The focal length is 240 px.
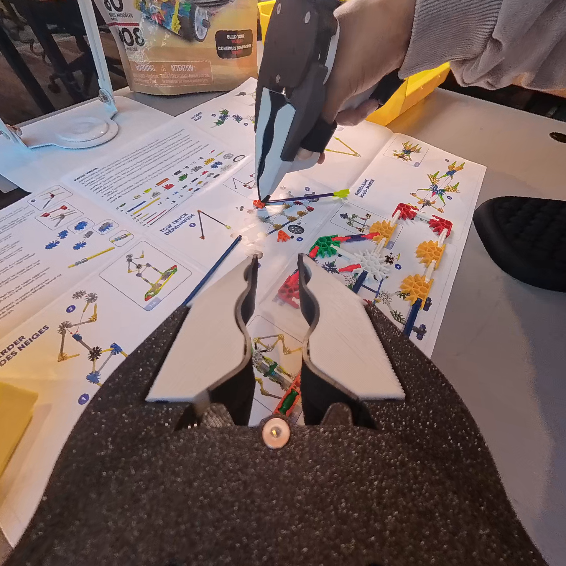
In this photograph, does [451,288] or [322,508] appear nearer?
[322,508]

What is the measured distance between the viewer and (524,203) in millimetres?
275

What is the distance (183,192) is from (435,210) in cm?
30.8

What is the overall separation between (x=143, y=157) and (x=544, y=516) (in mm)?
493

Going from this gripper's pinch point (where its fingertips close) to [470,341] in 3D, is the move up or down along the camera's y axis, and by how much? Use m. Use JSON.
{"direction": "down", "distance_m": 0.064}

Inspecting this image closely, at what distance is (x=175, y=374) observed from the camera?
2.70 inches

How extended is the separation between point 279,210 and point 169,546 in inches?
10.73

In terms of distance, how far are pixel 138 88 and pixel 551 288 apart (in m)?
0.649

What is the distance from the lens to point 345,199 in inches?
11.63

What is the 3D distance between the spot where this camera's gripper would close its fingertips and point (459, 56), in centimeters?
22.1

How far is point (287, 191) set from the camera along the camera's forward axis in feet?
0.977

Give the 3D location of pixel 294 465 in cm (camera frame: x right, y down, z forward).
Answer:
(0.2, 3.6, 4.7)

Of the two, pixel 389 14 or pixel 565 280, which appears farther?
pixel 565 280

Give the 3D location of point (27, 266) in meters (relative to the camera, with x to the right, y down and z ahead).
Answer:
(-0.233, -0.015, 0.217)

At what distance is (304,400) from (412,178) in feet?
1.048

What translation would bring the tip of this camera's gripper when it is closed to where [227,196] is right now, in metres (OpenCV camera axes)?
(-0.067, -0.090, 0.133)

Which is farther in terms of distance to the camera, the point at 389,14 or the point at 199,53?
the point at 199,53

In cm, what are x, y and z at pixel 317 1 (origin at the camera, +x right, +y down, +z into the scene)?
(2.3, -18.4, 15.5)

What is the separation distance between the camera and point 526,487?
0.496 ft

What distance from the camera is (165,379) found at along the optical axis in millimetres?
67

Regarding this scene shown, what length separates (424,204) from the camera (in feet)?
0.974

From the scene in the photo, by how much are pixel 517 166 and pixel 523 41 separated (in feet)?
0.846

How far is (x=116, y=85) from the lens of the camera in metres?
1.858

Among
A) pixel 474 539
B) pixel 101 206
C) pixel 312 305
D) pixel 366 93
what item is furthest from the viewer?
pixel 101 206

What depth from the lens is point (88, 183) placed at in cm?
28.3

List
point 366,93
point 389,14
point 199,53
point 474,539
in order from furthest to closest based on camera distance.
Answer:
point 199,53 > point 366,93 > point 389,14 > point 474,539

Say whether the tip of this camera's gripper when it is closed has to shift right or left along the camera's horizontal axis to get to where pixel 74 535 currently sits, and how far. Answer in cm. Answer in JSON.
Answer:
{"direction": "left", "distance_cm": 3.4}
